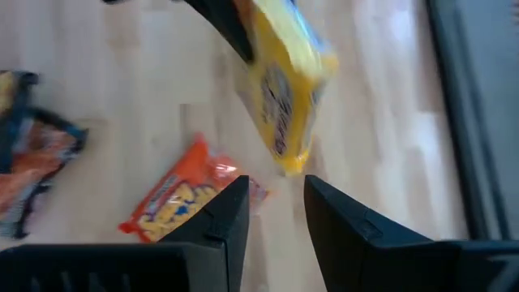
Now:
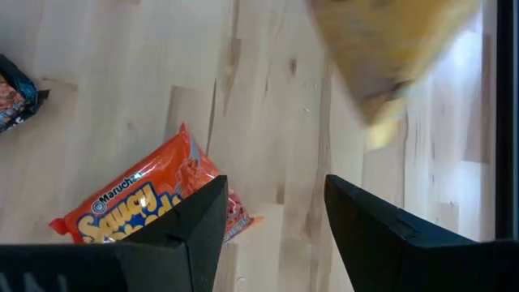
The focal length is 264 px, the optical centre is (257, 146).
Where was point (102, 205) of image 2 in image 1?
[153, 205]
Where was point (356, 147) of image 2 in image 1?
[333, 120]
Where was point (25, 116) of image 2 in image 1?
[78, 151]
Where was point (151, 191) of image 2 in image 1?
[187, 187]
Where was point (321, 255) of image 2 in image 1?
hidden
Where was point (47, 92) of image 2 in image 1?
[87, 130]
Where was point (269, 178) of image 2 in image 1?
[272, 159]
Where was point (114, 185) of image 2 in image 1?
[159, 188]
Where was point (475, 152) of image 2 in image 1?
[426, 102]
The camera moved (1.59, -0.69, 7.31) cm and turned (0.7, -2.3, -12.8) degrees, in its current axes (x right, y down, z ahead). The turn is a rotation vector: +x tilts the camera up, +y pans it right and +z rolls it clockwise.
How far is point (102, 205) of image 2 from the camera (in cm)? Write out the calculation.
Match in image 1: (153, 205)
Lens distortion: small
Without the rotation = (153, 205) rotated by (-0.7, 2.3, 12.8) degrees = (154, 184)
Shift in x = 154 - 102 = 52 px
Pixels from centre = 154 - 257 = -103 px
Depth = (focal length × move right - pixels from centre × move ahead) / shift = (264 × 1.59 - (-103) × 7.31) / 52 = (419.76 - (-752.93)) / 52 = 1172.69 / 52 = 22.6 cm
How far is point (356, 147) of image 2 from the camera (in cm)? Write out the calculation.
Match in image 1: (333, 120)
Lens distortion: small
Without the rotation = (333, 120) rotated by (-0.7, 2.3, 12.8) degrees = (348, 142)
Shift in x = 348 - 356 = -8 px, too small to triangulate
Depth by eye ≈ 30.1 cm
